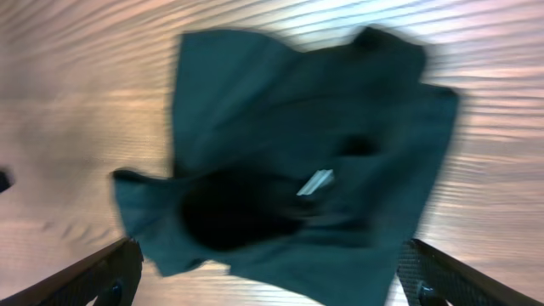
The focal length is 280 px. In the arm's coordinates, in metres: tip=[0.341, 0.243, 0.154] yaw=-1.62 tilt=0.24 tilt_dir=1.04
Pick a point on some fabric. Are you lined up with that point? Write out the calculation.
Fabric: at (286, 113)
Going straight down, the gripper lands at: (307, 140)
Error right in the picture ≈ -0.019 m
Error up in the picture ≈ 0.021 m
Picture right, in the arm's axes = (cos(yaw), sin(yaw)) = (cos(-1.62), sin(-1.62)) = (-0.049, -0.999)
Picture up, in the arm's axes = (-sin(yaw), cos(yaw)) = (0.999, -0.049)
Move = error right · picture right + error up · picture up = -0.019 · (-0.049, -0.999) + 0.021 · (0.999, -0.049) = (0.022, 0.018) m
Target = tip + move = (0.341, 0.243) + (0.022, 0.018) = (0.363, 0.261) m
Length of the move = √(0.022² + 0.018²) = 0.028 m
Lined up (within 0.02 m)? 0.028 ≥ 0.02, so no
